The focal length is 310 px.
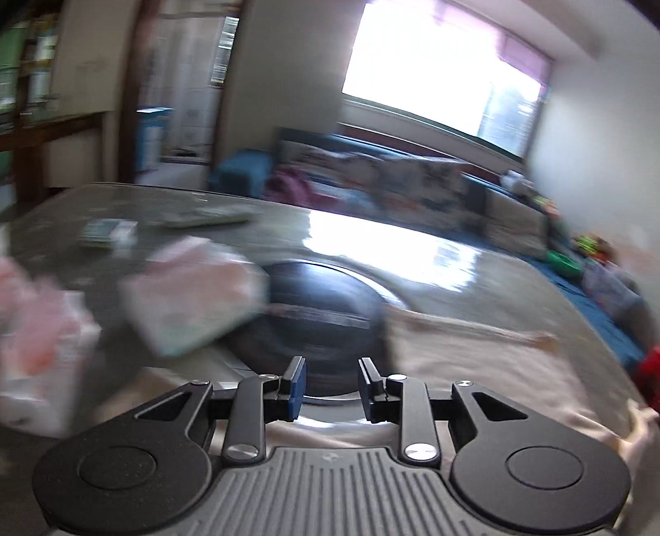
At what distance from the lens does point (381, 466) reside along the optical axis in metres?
0.057

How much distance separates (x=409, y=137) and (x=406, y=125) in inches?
4.36

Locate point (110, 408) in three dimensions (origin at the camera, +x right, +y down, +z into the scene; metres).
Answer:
(-0.171, 0.092, 0.178)

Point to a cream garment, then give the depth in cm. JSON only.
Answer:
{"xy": [474, 359], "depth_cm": 32.5}

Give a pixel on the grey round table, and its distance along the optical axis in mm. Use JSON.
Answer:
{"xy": [474, 264], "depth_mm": 589}

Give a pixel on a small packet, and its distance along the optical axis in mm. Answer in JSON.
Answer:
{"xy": [107, 231], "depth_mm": 348}

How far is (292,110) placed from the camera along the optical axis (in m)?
1.745

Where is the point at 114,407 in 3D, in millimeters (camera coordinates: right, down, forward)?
(-168, 91, 180)

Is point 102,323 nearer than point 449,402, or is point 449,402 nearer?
point 449,402

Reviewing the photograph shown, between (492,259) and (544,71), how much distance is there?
3297 mm

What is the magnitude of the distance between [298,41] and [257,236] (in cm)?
181.3

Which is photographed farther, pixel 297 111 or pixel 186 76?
pixel 186 76

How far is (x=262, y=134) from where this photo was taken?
1.804 m

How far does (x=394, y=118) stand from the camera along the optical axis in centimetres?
234.4

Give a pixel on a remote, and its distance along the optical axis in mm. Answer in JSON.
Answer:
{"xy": [206, 217], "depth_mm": 460}

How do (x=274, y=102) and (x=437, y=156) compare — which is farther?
(x=437, y=156)

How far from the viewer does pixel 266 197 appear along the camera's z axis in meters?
1.427

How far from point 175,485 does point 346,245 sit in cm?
48.4

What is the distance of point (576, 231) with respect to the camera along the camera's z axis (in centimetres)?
198.4

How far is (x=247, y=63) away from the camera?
1.518 m

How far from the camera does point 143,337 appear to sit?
248mm
